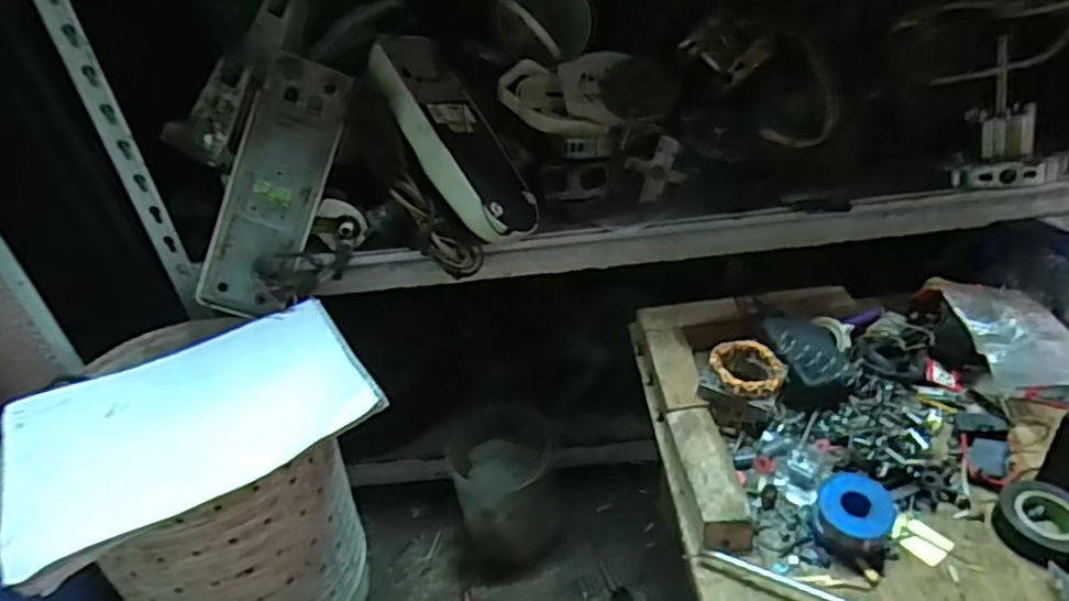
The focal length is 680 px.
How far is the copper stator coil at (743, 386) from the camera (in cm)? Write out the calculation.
Edge pixels: (710, 368), (787, 368)
Actual span ≈ 7.0 cm
Apparent span = 787 − 710 = 77 px
Distance from the camera = focal length × actual span / apparent span = 680 × 7.0 / 77 = 61.8 cm
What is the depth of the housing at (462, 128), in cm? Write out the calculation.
Edge pixels: (384, 36), (514, 239)
Actual span ≈ 26.8 cm
Apparent span = √((514 − 384)² + (239 − 36)²) = 241 px
Distance from the camera = focal length × actual span / apparent span = 680 × 26.8 / 241 = 75.6 cm
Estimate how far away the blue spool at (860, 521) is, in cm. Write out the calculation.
Edge pixels: (865, 475), (842, 559)
Actual span ≈ 6.6 cm
Apparent span = √((865 − 842)² + (559 − 475)²) = 87 px
Distance from the camera = focal length × actual span / apparent span = 680 × 6.6 / 87 = 51.6 cm
